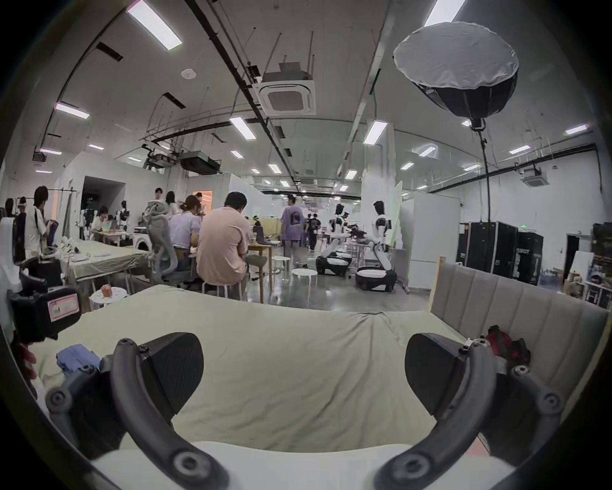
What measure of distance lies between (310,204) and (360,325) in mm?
7515

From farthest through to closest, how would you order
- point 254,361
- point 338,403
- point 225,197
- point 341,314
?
1. point 225,197
2. point 341,314
3. point 254,361
4. point 338,403

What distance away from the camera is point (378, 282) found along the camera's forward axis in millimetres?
2809

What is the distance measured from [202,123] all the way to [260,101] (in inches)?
163.41

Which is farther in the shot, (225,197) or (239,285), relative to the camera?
(225,197)

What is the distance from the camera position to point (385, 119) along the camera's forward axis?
4916mm

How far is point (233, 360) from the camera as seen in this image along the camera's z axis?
1.741ft

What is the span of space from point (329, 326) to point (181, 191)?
800.4 centimetres

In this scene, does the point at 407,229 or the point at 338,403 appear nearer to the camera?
the point at 338,403

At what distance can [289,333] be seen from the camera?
2.519 feet

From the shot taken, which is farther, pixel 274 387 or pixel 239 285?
pixel 239 285

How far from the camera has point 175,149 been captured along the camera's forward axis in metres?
5.293

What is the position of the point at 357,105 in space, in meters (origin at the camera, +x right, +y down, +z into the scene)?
(1.575, -4.304, 4.353)

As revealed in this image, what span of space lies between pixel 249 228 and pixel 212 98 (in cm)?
559.3

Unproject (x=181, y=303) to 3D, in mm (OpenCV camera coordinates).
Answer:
(-742, 346, 887)

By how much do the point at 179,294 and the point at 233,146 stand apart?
26.087ft

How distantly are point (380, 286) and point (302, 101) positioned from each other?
351.0cm

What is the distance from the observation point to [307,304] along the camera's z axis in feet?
7.383

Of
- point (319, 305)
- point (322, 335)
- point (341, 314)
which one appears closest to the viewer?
point (322, 335)

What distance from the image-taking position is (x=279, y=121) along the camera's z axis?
5701mm

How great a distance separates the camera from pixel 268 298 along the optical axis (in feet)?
7.611

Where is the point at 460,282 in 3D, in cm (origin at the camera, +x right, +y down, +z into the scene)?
(85.2, 20.3, 75.2)

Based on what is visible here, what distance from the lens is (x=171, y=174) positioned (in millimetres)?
5770
